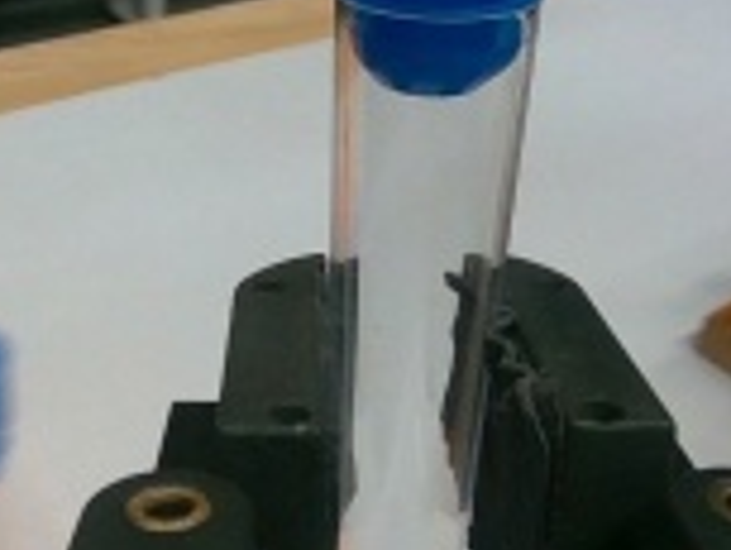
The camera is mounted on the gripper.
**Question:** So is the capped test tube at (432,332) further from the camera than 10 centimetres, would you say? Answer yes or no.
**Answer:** No.

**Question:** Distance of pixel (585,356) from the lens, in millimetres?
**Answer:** The camera is 83 millimetres from pixel (585,356).

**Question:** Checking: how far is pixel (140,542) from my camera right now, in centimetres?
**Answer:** 6.6 centimetres.

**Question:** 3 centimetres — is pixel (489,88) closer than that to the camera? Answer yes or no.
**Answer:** No.

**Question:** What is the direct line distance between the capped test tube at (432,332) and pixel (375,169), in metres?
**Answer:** Just about 0.013 metres.

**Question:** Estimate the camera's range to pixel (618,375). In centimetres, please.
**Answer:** 8.1 centimetres, roughly.

